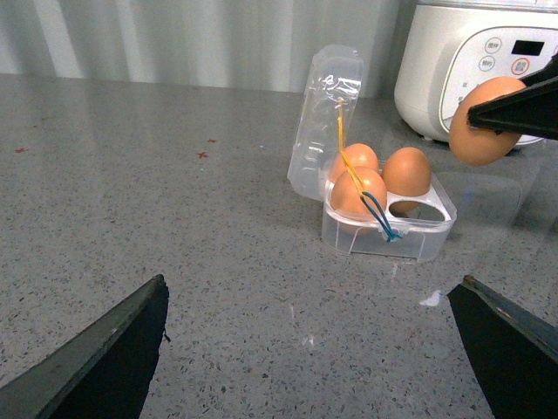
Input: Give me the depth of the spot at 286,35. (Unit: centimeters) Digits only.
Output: 66
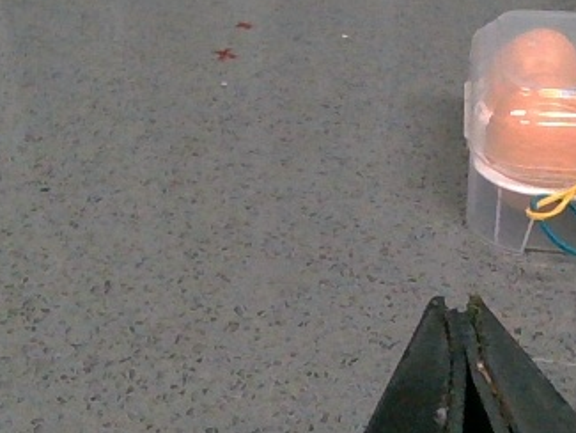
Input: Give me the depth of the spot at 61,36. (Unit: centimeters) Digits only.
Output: 45
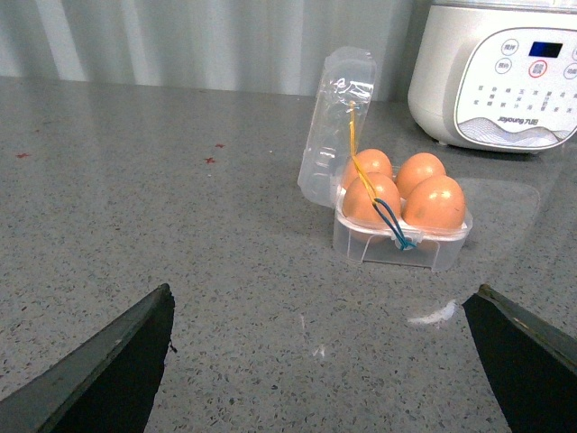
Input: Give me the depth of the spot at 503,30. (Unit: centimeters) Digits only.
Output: 38
